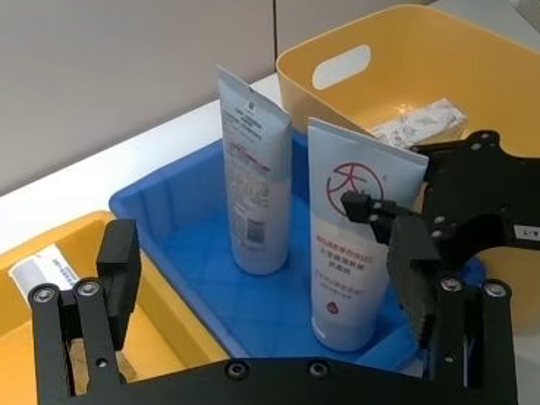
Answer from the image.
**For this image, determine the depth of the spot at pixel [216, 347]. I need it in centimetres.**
About 36.9 centimetres.

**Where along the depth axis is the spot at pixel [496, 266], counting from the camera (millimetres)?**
419 millimetres from the camera.

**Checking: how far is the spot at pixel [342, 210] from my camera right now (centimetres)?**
It's about 34.1 centimetres away.

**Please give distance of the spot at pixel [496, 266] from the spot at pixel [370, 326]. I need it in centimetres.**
9.9 centimetres or so.

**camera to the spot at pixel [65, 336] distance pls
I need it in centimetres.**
Close to 14.7 centimetres.

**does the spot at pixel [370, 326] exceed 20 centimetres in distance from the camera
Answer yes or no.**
Yes

